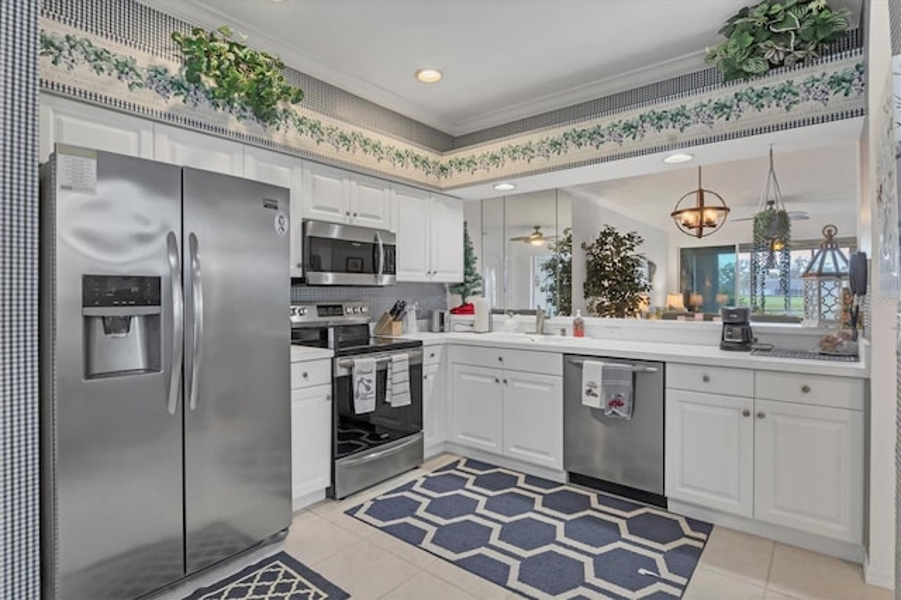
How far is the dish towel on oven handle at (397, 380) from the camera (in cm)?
314.1
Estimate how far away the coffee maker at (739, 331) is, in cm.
277.5
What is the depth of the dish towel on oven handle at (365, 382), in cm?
291.8
